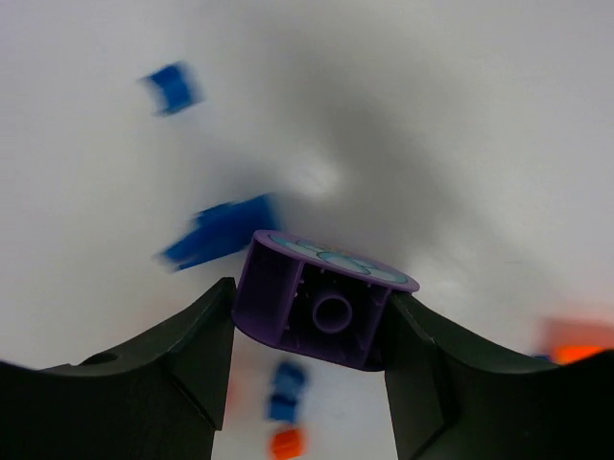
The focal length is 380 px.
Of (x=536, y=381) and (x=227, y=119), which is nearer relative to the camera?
(x=536, y=381)

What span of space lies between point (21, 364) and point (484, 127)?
0.834ft

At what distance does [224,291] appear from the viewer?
13.0 centimetres

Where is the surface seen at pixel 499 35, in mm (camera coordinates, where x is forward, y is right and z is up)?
(144, 71, 77)

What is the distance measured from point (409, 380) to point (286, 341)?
0.042 m

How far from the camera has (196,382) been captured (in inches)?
3.58

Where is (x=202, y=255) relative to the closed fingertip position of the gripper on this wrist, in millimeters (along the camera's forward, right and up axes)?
(14, -45, 13)

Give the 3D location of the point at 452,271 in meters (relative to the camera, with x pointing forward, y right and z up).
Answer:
(0.162, 0.060, -0.016)

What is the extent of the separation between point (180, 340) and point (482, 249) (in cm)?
12.7

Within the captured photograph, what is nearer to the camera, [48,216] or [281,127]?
[281,127]

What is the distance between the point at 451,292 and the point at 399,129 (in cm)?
7.3

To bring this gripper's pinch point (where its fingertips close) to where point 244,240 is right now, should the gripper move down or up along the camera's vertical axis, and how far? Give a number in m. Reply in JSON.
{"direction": "up", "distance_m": 0.019}

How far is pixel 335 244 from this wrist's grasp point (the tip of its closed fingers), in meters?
0.027

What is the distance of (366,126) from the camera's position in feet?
0.511

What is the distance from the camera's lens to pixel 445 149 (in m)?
0.154

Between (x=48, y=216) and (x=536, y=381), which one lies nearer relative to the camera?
(x=536, y=381)

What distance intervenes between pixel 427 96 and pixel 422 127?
0.012 m

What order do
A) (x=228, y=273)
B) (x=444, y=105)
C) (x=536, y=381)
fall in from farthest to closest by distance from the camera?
1. (x=228, y=273)
2. (x=444, y=105)
3. (x=536, y=381)

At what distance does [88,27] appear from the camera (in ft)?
0.531

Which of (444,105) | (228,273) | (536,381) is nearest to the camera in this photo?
(536,381)

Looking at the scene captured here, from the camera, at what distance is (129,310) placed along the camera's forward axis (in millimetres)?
184

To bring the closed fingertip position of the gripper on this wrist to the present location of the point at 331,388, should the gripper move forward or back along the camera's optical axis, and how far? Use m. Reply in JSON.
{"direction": "forward", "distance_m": 0.030}

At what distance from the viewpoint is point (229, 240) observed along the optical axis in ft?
0.528

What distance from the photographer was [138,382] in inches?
2.41

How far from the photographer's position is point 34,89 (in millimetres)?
170

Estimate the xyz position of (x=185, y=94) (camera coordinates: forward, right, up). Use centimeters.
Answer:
(16.2, -5.5, 6.1)

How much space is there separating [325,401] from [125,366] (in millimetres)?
131
